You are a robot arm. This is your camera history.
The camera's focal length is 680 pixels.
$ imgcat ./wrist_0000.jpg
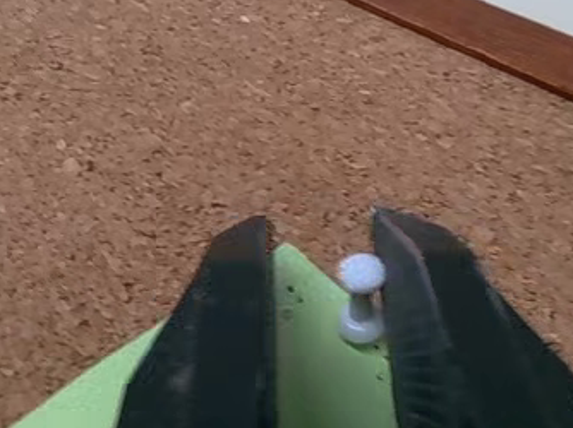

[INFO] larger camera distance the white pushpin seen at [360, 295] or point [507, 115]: Point [507, 115]
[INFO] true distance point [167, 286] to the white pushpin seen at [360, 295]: 3.7 cm
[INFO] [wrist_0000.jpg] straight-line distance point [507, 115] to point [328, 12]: 5.4 cm
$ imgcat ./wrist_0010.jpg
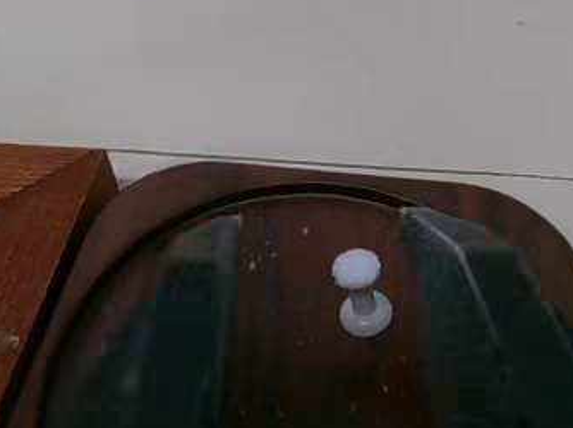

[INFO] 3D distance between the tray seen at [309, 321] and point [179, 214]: 3.4 cm
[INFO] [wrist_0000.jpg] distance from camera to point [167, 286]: 11.4 cm
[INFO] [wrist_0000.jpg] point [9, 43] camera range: 16.0 cm
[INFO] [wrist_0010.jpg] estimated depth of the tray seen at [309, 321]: 12.0 cm
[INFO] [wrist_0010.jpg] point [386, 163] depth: 15.8 cm
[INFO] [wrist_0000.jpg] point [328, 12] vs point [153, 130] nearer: Point [153, 130]
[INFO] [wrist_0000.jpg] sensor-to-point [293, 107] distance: 14.3 cm
